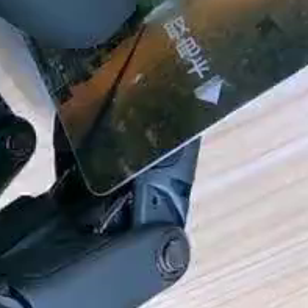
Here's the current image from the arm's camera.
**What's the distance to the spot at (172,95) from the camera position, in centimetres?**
12.4 centimeters

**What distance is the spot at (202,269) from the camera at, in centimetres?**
23.9 centimeters

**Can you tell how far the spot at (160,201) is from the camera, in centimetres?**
13.3 centimeters

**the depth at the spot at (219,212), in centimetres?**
22.8 centimeters

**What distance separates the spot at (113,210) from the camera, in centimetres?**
13.1 centimeters

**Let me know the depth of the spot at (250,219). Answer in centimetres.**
23.2 centimeters

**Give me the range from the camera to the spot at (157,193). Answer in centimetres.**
13.2 centimeters

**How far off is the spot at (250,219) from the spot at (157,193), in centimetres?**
10.6 centimeters

